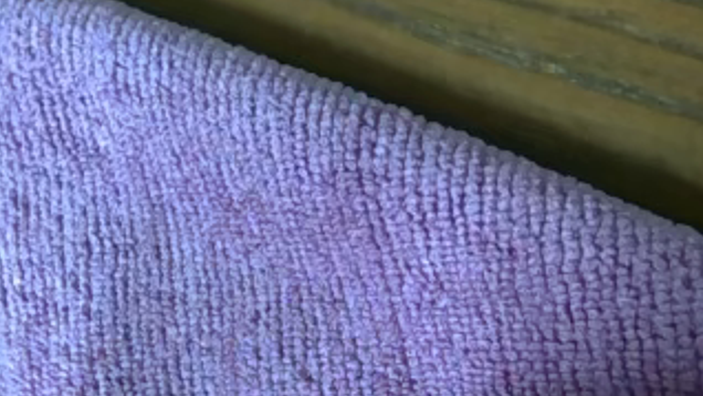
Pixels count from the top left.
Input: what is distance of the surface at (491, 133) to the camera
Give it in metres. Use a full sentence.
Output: In this image, the depth of the surface at (491, 133) is roughly 0.100 m.
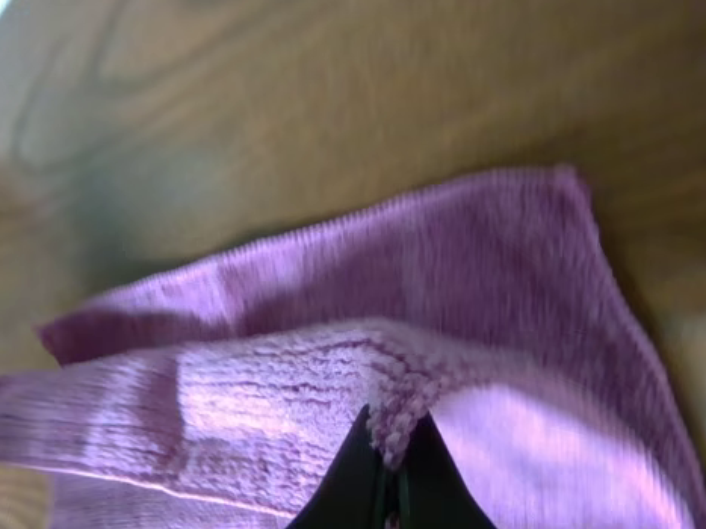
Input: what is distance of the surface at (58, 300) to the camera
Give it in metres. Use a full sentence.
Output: In this image, the depth of the surface at (58, 300) is roughly 0.317 m.
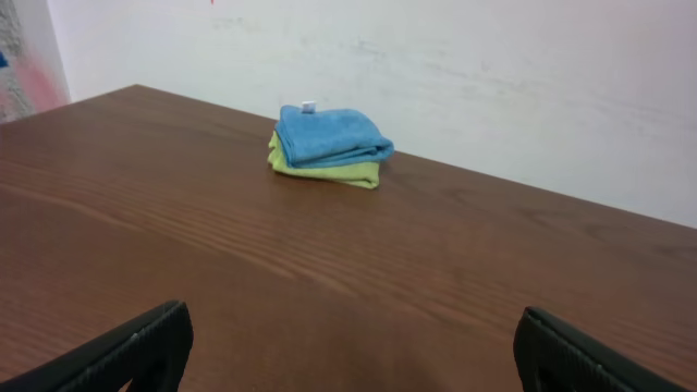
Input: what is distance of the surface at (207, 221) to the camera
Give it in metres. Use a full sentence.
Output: In this image, the depth of the surface at (207, 221) is roughly 0.382 m.
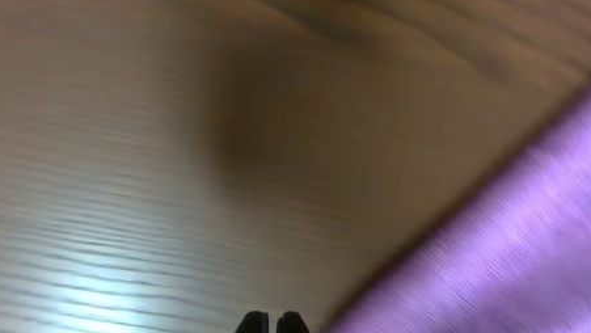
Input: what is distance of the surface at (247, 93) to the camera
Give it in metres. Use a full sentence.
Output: In this image, the depth of the surface at (247, 93) is roughly 0.195 m.
